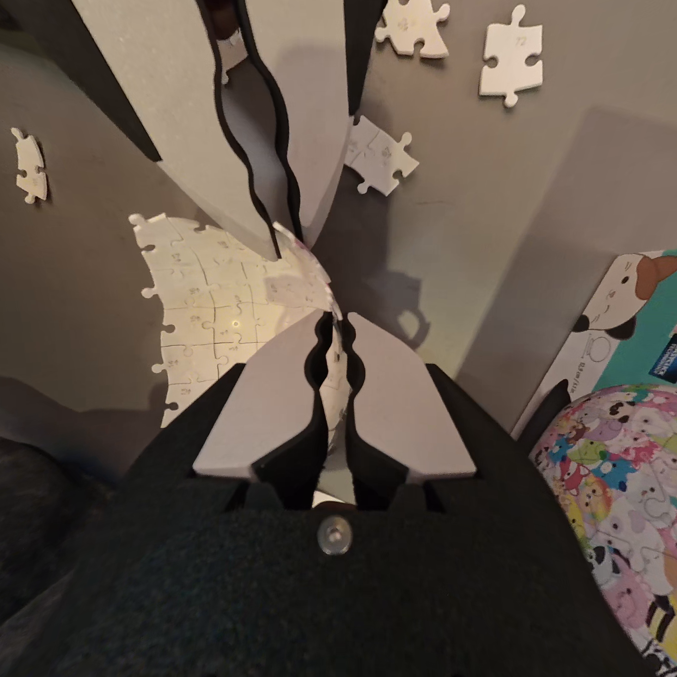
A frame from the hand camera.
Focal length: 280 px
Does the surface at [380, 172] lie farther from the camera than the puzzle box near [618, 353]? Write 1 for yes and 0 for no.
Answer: 1
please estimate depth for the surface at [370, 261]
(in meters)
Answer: 0.176m
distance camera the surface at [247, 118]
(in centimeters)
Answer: 17.1cm
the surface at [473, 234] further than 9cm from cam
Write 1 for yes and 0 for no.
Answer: 1
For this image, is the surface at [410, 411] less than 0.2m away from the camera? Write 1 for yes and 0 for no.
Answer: 1
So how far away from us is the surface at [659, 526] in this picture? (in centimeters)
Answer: 8.9cm
